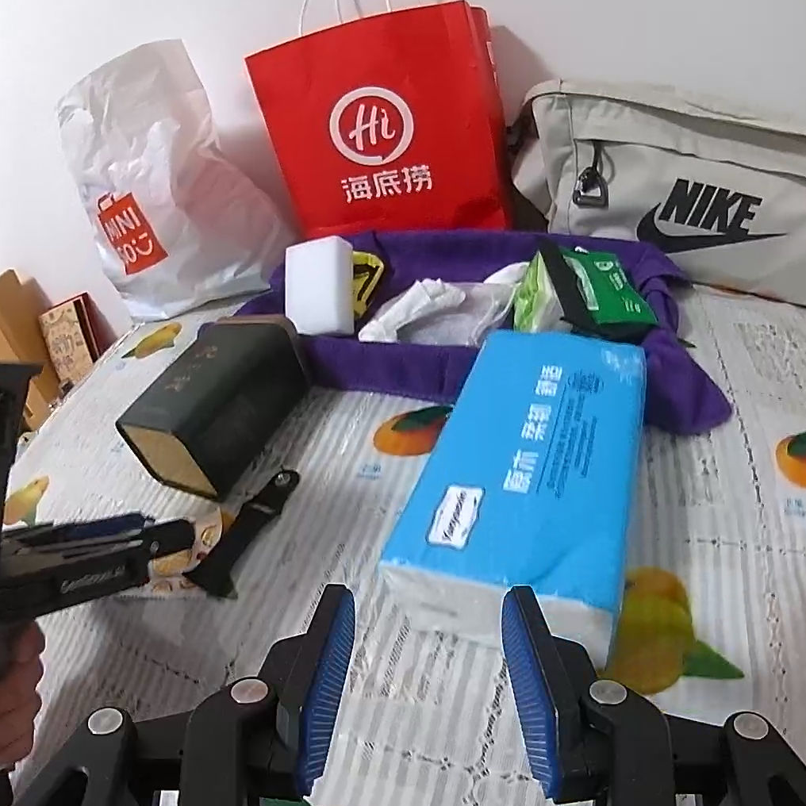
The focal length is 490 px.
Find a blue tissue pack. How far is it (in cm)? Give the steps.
Pixel: (534, 475)
Edge pixels: (421, 472), (633, 508)
Apparent size = sqrt((633 - 421)^2 + (508 - 472)^2) = 215 px
Physical size: about 8.5 cm
Depth = focal length * physical size / apparent size = 490 * 8.5 / 215 = 19.4 cm
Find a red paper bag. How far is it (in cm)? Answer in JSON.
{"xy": [387, 118], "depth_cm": 37.5}
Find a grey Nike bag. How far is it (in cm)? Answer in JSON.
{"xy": [696, 189], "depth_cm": 31.7}
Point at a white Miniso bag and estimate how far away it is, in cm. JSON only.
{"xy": [157, 189], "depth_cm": 37.4}
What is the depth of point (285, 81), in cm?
35.3
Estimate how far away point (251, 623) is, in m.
0.23
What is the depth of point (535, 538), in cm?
16.6
